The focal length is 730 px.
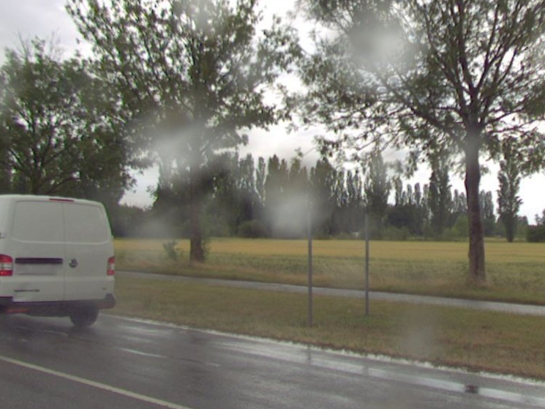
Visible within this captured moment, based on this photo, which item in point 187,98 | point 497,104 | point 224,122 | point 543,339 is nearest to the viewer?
point 543,339

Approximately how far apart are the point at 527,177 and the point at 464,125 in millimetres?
2553

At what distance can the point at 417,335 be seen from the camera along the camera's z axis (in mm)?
11577

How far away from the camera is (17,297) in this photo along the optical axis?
31.4ft

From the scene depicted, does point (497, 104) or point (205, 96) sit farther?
point (205, 96)

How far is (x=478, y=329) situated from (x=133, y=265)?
5.73m

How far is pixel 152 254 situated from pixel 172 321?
2.63 m

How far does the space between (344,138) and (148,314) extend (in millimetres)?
11118

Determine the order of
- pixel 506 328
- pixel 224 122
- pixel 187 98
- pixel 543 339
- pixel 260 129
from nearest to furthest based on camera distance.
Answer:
pixel 543 339 < pixel 506 328 < pixel 187 98 < pixel 260 129 < pixel 224 122

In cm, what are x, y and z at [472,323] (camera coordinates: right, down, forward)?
(356, 206, 1269)

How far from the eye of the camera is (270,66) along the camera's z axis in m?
29.2

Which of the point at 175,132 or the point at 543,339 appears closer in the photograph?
the point at 543,339

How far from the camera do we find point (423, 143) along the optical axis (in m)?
17.5

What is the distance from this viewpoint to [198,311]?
606 inches

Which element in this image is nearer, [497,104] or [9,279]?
[9,279]

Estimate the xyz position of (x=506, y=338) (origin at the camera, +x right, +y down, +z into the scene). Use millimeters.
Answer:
(3627, 2016, 10985)

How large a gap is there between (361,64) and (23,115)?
2191 cm

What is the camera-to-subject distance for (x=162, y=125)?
29.9 meters

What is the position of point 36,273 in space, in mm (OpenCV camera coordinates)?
(-2896, 825, 9393)

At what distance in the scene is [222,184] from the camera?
1179 inches

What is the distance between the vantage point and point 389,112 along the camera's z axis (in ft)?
61.1

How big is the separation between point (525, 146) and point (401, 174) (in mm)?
3916

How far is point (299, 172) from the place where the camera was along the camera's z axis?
22.1 metres
